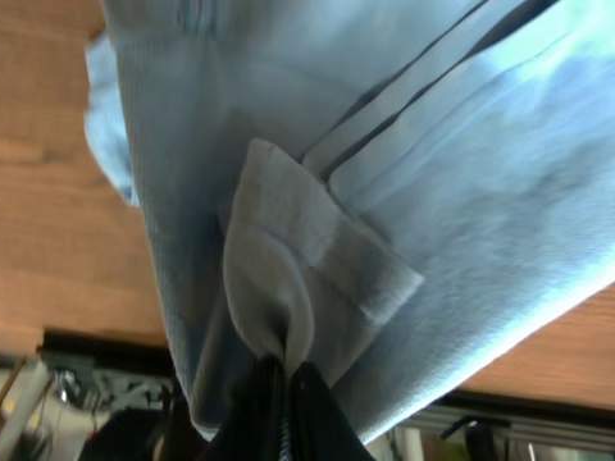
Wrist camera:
What's the distance from my viewpoint to the spot at column 610, row 144? A rough figure will do. Roughly 189 millimeters from the viewpoint.
which of the spot at column 587, row 178 and the spot at column 538, row 437 does the camera see from farther away The spot at column 538, row 437 is more distant.
What's the camera's distance to the spot at column 345, row 39? A rough figure will do. It's about 164 millimeters away.
I'd like the distance from the camera to the spot at column 228, row 161. A rough figure will do. 186 millimeters or so.
please estimate depth for the spot at column 431, row 78
A rough figure will do. Looks like 174 millimeters.
What's the 3D distance the spot at column 587, row 178 to the spot at column 570, row 223? A rough figure will do. It comes to 23 millimeters.
For this image, determine the depth of the spot at column 570, row 223. A rough figure will do. 206 millimeters, roughly.
What is the distance between the spot at column 431, row 78 and the spot at column 538, row 437, measured point to point? A rough figure will do. About 387 millimeters.
